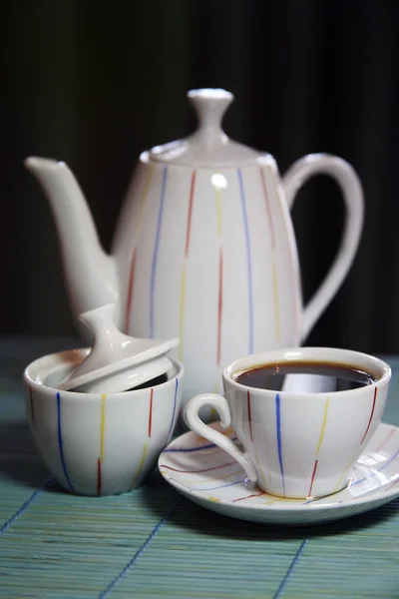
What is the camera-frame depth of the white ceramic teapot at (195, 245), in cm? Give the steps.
Opposite edges: (69, 299), (359, 177)
Real size across the line of sight ≈ 19.0 cm
Apparent size = √((359 − 69)² + (299 − 177)²) = 315 px
Focal length ≈ 1580 px
Distance = focal length × real size ÷ apparent size = 1580 × 19.0 ÷ 315 = 95.3 cm
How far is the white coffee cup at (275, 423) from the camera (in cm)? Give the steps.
Opposite edges: (184, 415), (383, 415)
Real size across the line of sight ≈ 10.5 cm
Apparent size = 383 − 184 = 199 px
Distance = focal length × real size ÷ apparent size = 1580 × 10.5 ÷ 199 = 83.4 cm
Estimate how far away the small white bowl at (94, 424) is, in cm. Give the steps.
Opposite edges: (26, 411), (179, 411)
Real size across the line of sight ≈ 8.4 cm
Apparent size = 179 − 26 = 153 px
Distance = focal length × real size ÷ apparent size = 1580 × 8.4 ÷ 153 = 86.7 cm
